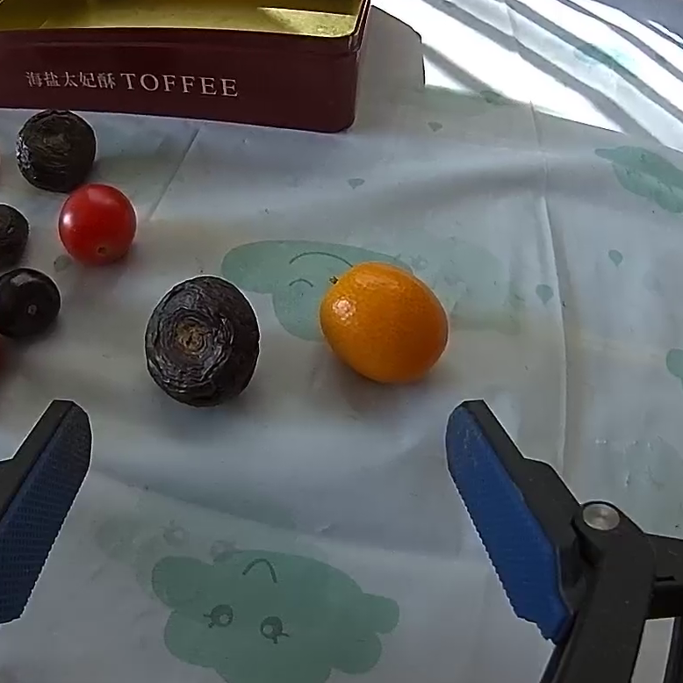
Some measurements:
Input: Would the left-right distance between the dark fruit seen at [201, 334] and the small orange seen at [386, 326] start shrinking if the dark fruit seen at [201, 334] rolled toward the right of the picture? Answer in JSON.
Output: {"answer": "yes"}
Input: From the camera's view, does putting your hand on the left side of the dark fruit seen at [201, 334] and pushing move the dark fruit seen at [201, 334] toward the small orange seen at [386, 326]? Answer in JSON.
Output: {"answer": "yes"}
